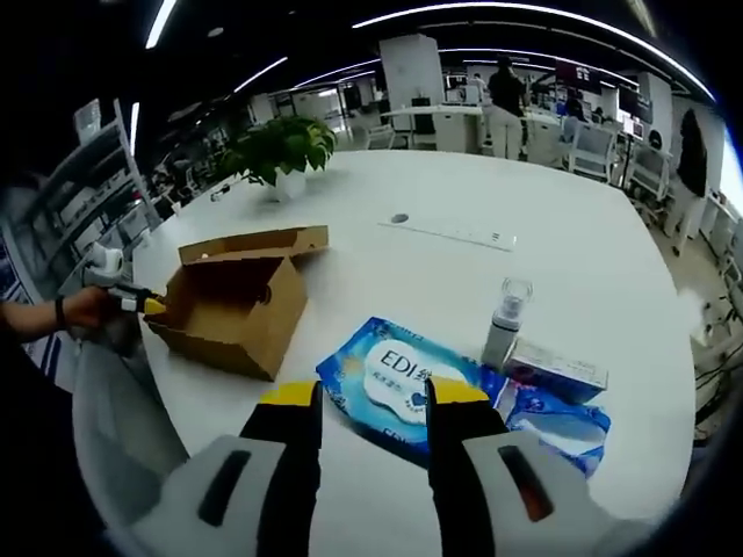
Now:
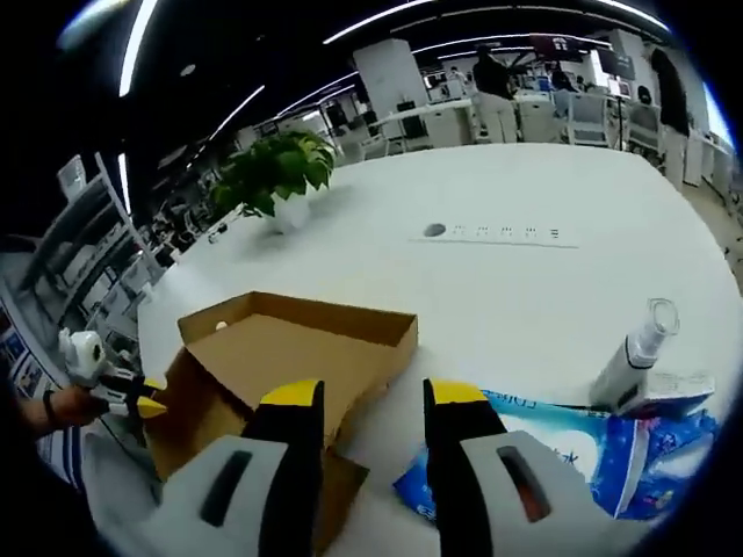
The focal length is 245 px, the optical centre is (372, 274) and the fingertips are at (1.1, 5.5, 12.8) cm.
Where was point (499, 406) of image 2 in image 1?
[398, 335]
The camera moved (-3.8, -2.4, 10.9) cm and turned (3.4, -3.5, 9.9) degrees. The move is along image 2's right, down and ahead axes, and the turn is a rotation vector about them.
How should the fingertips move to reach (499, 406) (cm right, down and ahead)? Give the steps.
Match in image 1: (398, 335)
Lens distortion: too large to triangulate
Depth by eye ≈ 14.7 cm
Right of the camera ≈ 9.6 cm
Down from the camera ≈ 10.0 cm
Offset = (right, down, depth) - fingertips = (9.6, 10.0, 14.7) - (1.1, 5.5, 12.8) = (8.5, 4.5, 1.9) cm
Between the fingers? no
